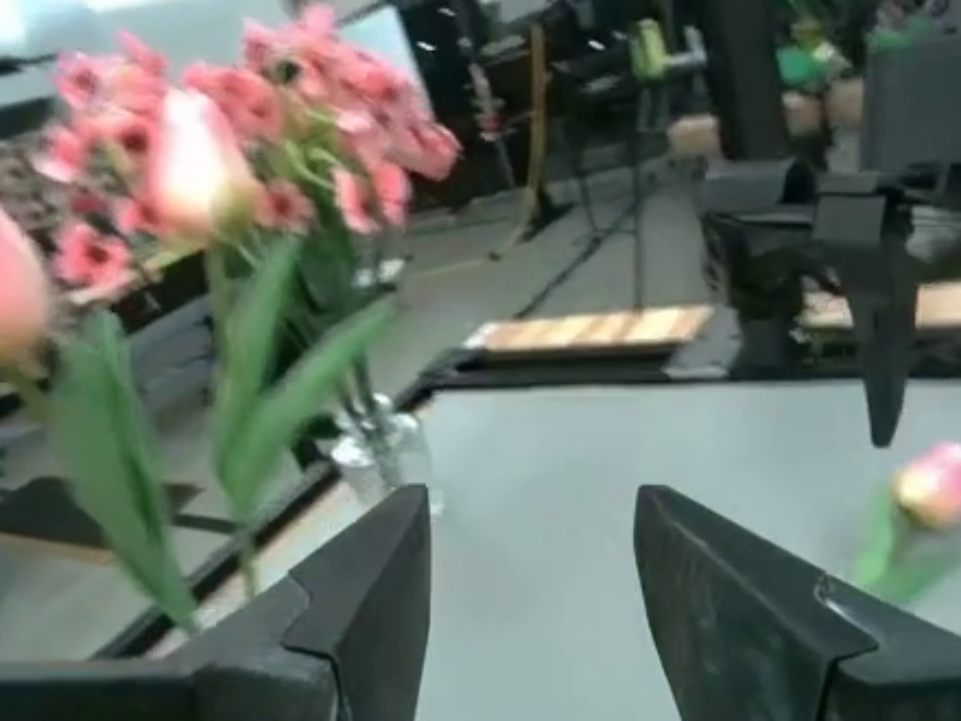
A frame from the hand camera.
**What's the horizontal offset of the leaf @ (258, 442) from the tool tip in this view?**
Left: 0.087m.

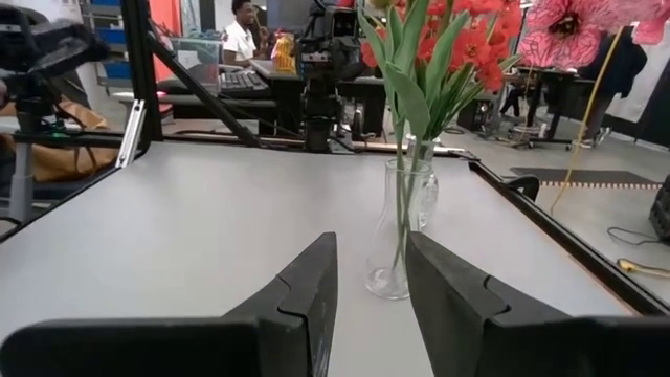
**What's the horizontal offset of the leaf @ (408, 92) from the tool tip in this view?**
Right: 0.041m.

